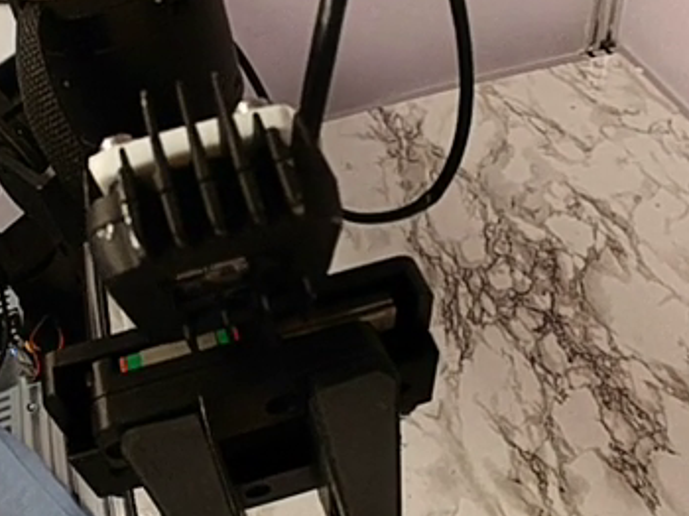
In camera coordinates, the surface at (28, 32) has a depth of 152 millimetres.
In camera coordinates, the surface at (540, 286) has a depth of 613 millimetres.
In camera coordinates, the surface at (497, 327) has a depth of 589 millimetres.
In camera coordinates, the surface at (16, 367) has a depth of 596 millimetres.
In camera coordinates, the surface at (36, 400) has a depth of 577 millimetres.
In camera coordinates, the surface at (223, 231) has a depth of 87 millimetres.
